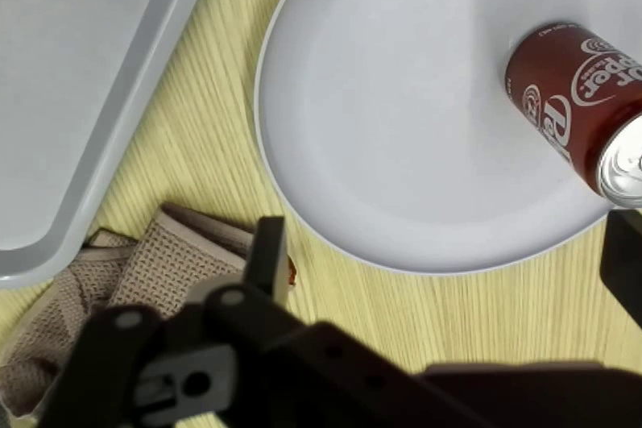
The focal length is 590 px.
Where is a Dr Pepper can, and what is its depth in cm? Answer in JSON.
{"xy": [608, 116], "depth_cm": 25.5}
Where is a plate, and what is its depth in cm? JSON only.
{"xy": [377, 88], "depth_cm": 34.0}
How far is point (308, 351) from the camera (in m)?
0.090
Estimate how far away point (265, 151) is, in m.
0.338
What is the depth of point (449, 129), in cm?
36.1
